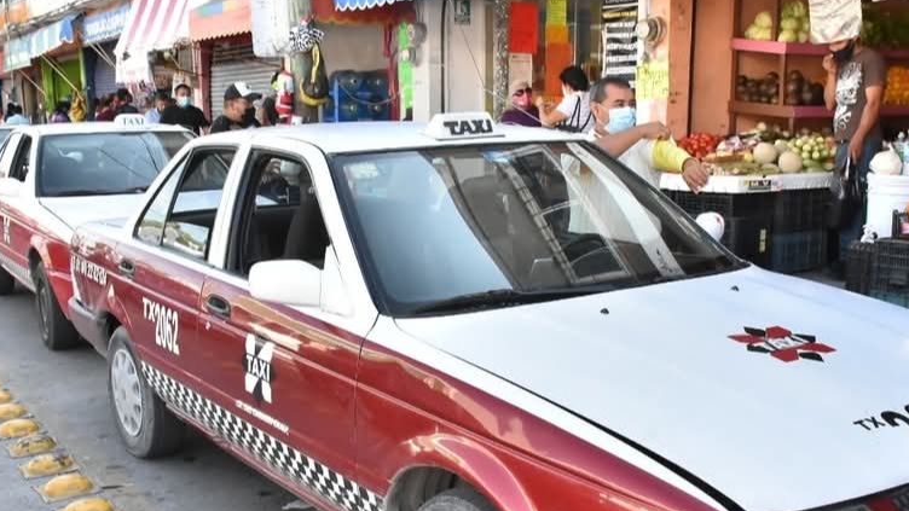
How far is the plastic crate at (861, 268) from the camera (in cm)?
651.6
